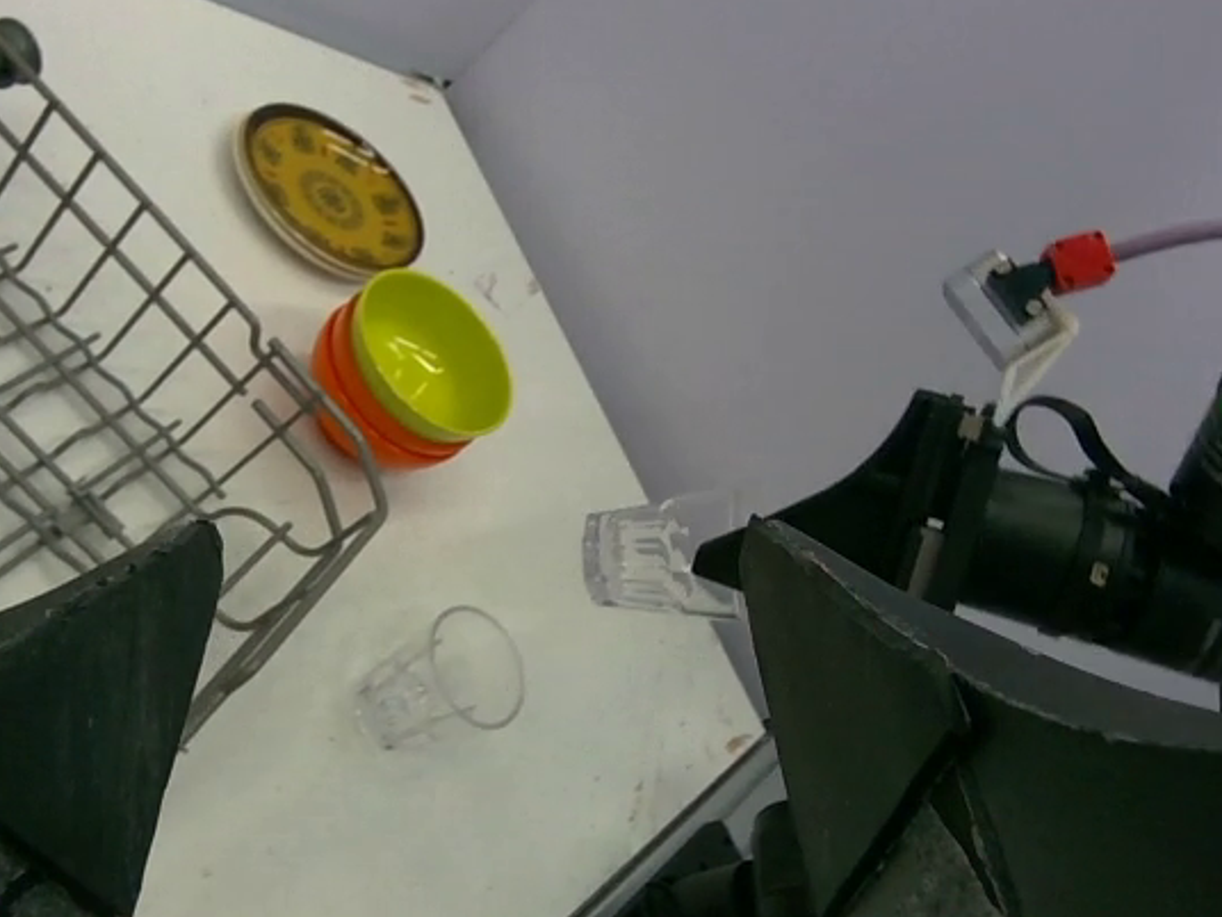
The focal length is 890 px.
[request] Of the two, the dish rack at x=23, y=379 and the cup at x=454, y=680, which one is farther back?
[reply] The cup
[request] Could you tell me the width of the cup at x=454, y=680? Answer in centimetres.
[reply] 6.3 centimetres
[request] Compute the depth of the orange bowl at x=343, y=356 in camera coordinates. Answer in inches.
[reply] 19.4 inches
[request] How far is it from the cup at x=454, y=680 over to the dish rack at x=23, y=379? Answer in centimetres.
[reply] 28.3 centimetres
